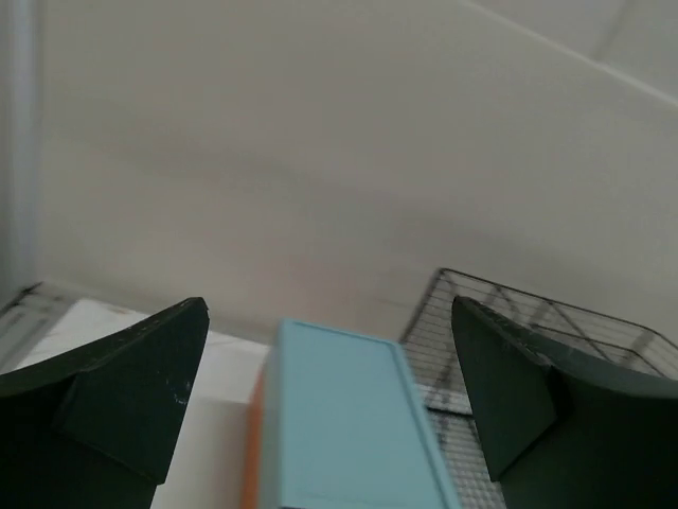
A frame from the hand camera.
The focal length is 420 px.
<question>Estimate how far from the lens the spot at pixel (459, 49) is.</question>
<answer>~506 mm.</answer>
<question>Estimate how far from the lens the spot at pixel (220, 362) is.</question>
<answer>~603 mm.</answer>
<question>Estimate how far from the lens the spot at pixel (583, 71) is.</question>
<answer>~526 mm.</answer>
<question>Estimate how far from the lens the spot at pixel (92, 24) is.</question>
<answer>~477 mm.</answer>
